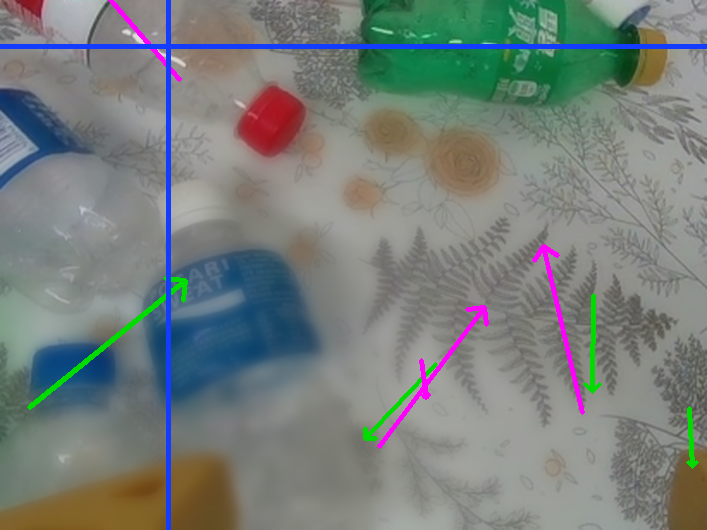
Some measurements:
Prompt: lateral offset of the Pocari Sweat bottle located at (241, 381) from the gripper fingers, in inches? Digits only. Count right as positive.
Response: -3.0

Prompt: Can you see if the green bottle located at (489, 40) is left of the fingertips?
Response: No

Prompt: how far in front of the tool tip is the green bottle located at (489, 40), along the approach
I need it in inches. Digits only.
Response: 10.4

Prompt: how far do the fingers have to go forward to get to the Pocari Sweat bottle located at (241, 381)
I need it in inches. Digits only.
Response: 5.2

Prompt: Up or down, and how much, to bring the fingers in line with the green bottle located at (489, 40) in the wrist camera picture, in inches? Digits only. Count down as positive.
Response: -0.6

